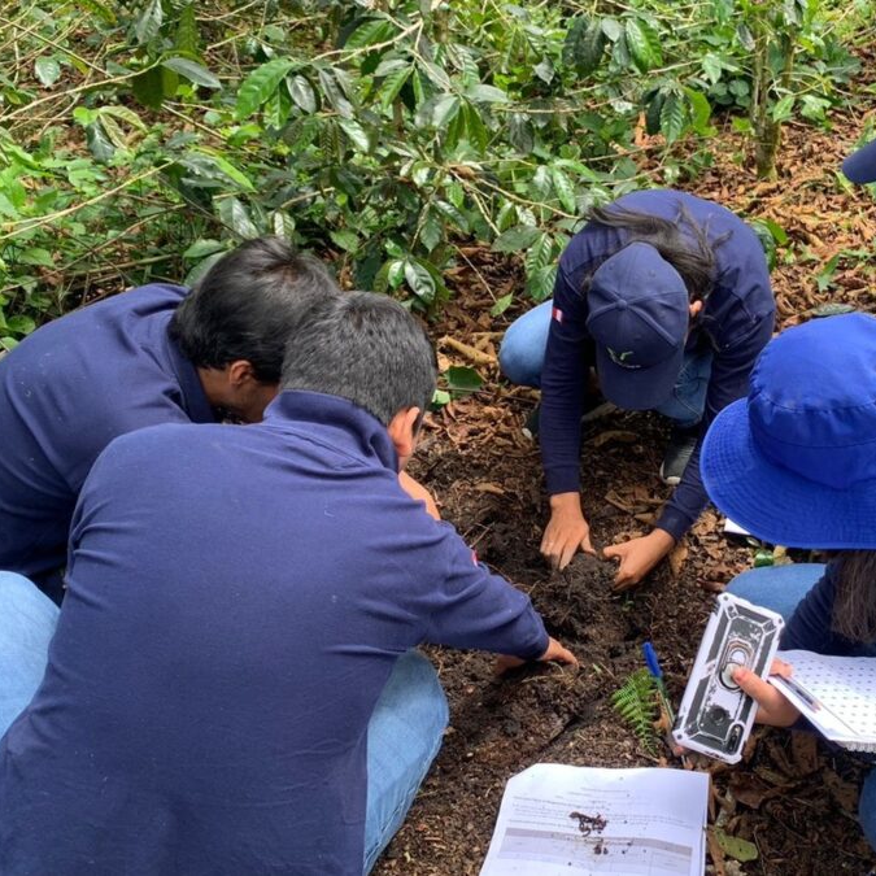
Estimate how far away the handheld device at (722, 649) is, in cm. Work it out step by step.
Opposite edges: (753, 604), (703, 755)
Physical size across the view ≈ 32.8 cm
Size in pixels = sqrt((753 - 703)^2 + (755 - 604)^2) = 159 px
Focal length ≈ 990 px
Distance from the camera = focal length * physical size / size in pixels = 990 * 32.8 / 159 = 204.2 cm
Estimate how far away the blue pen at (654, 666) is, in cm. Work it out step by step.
Opposite edges: (645, 641), (661, 686)
Physical size across the view ≈ 12.7 cm
Size in pixels = sqrt((661 - 645)^2 + (686 - 641)^2) = 48 px
Distance from the camera = focal length * physical size / size in pixels = 990 * 12.7 / 48 = 261.9 cm
